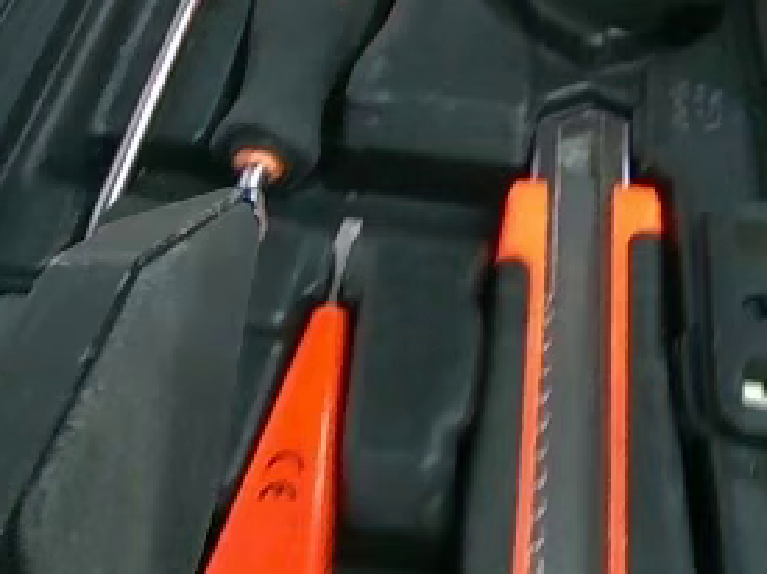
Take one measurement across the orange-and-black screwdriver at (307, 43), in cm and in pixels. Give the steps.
Real size: about 2.1 cm
Endpoints: (252, 21), (350, 60)
Size in pixels = sqrt((350 - 252)^2 + (60 - 21)^2) = 105 px
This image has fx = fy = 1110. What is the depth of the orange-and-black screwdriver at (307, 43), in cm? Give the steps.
Depth = focal length * real size / size in pixels = 1110 * 2.1 / 105 = 22.2 cm
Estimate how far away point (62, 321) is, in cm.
7.1
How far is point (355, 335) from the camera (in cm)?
17.4
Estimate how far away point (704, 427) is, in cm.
17.0
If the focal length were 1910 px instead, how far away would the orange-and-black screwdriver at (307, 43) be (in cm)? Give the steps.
Depth = focal length * real size / size in pixels = 1910 * 2.1 / 105 = 38.2 cm
